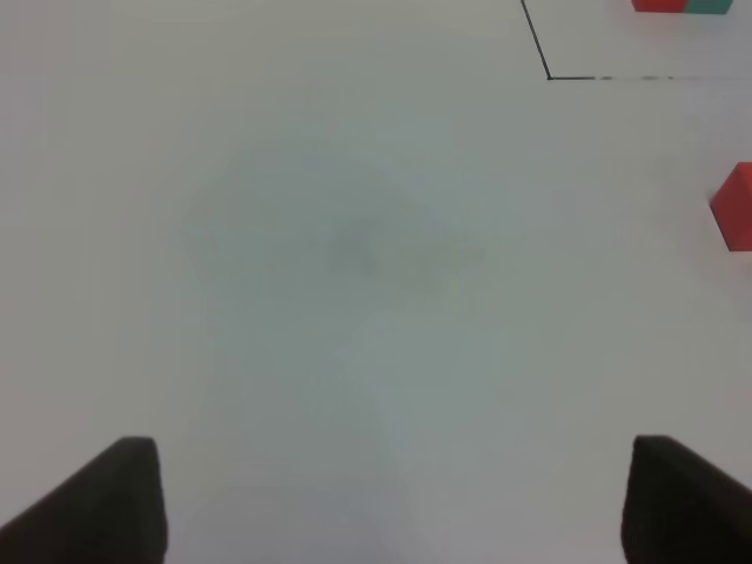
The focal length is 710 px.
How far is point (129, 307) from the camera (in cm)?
39.7
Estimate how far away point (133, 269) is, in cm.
41.1
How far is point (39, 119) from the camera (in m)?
0.472
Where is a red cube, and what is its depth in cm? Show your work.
Position in the image: (734, 206)
Edge pixels: (730, 172), (730, 250)
Span in pixels = 250 - 172 = 78 px
Actual span ~ 4.8 cm
Depth = focal length * actual span / span in pixels = 710 * 4.8 / 78 = 43.7 cm
